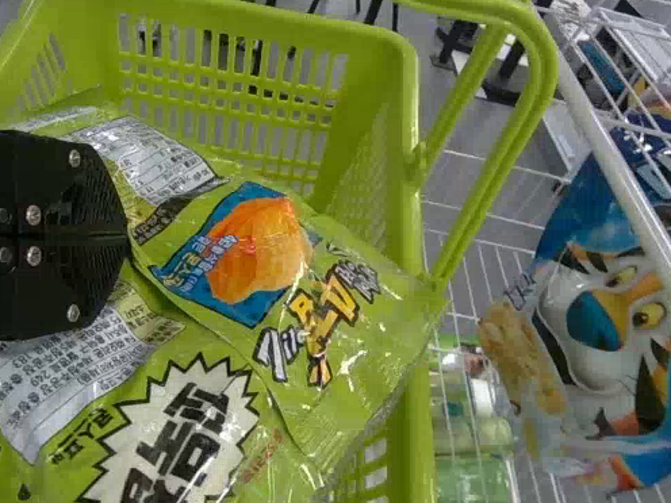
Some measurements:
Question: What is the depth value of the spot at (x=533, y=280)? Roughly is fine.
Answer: ~506 mm

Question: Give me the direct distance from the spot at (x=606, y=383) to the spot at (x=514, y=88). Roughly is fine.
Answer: ~2230 mm

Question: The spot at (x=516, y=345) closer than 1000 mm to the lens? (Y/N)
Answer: Y

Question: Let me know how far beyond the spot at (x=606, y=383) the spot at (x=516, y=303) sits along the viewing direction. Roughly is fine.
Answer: ~97 mm

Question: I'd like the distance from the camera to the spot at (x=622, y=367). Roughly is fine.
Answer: ~415 mm

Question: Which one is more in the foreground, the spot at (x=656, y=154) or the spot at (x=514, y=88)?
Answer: the spot at (x=656, y=154)

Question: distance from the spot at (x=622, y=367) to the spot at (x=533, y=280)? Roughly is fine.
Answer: ~114 mm

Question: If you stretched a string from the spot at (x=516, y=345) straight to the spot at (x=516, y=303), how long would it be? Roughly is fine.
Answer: ~39 mm

